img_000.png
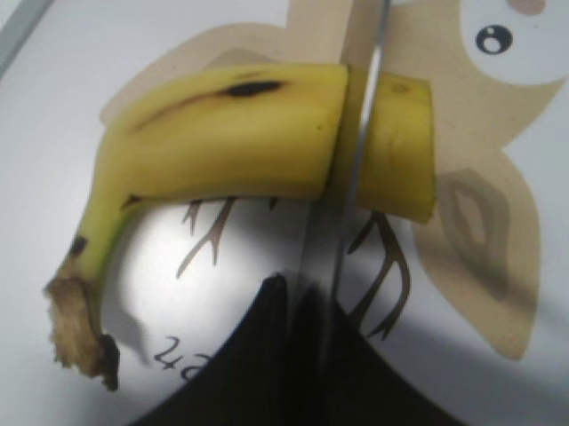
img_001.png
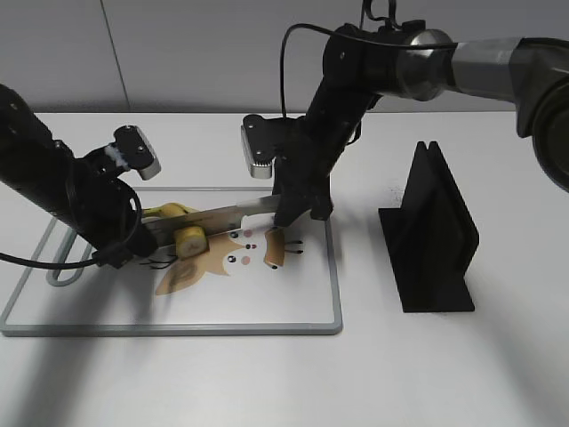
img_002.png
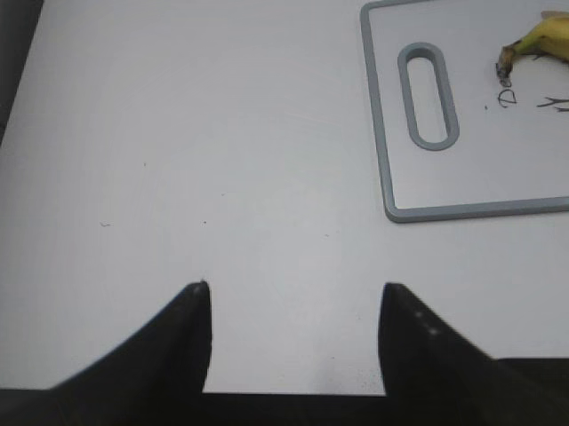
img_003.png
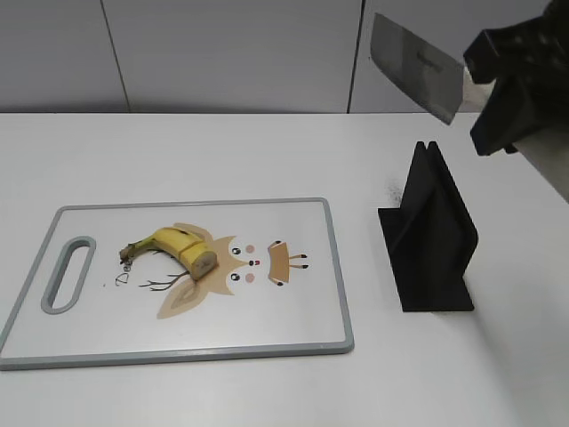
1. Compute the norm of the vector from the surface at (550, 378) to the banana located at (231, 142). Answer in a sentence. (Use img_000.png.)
The straight-line distance between the surface at (550, 378) and the banana located at (231, 142) is 10.9 cm.
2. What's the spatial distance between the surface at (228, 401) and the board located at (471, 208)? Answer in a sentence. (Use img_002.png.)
The actual distance between the surface at (228, 401) and the board located at (471, 208) is close to 23.0 cm.
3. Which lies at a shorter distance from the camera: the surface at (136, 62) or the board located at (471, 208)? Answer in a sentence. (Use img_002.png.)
In the comparison between the surface at (136, 62) and the board located at (471, 208), the closer to the camera is the board located at (471, 208).
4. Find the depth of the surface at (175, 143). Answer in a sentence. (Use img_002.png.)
The z-distance from the camera to the surface at (175, 143) is 40.9 cm.
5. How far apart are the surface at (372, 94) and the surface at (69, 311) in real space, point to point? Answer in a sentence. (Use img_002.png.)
The 3D distance between the surface at (372, 94) and the surface at (69, 311) comes to 31.8 cm.
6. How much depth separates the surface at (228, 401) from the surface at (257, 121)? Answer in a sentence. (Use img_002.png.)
The camera's distance to the surface at (257, 121) is greater than its distance to the surface at (228, 401) by 9.1 cm.
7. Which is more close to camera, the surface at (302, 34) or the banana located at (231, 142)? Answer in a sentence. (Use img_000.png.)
Out of the surface at (302, 34) and the banana located at (231, 142), closest to the camera is the banana located at (231, 142).
